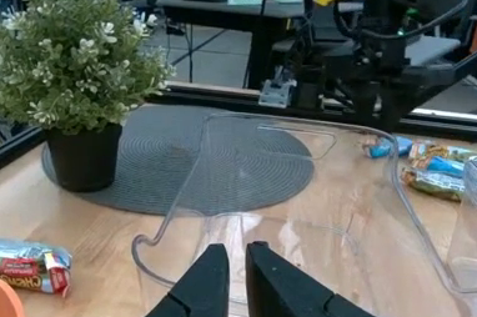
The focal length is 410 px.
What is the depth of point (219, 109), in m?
0.787
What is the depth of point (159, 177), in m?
0.510
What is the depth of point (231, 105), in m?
0.787
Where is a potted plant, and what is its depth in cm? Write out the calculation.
Position in the image: (71, 73)
Edges: (19, 123), (132, 14)
Span in the image = sqrt((132 - 19)^2 + (123 - 14)^2) = 157 px
Actual span ≈ 14.6 cm
Depth = focal length * actual span / span in the image = 410 * 14.6 / 157 = 38.1 cm
